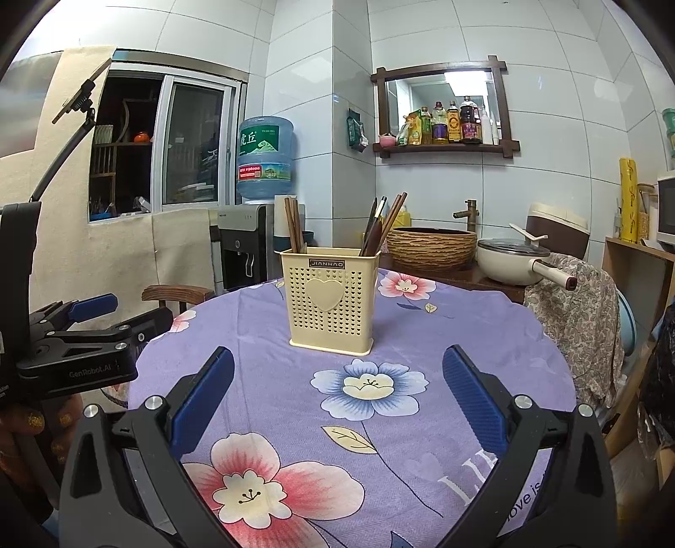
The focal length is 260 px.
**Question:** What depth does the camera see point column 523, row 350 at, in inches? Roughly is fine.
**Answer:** 13 inches

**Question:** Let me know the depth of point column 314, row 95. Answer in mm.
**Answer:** 1041 millimetres

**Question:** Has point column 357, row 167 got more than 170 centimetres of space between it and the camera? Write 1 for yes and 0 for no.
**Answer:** 0

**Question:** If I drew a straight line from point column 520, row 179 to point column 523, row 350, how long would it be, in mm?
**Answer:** 1015 millimetres

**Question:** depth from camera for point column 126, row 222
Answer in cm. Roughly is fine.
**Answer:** 80 centimetres

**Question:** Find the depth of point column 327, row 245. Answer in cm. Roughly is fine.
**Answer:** 117 centimetres

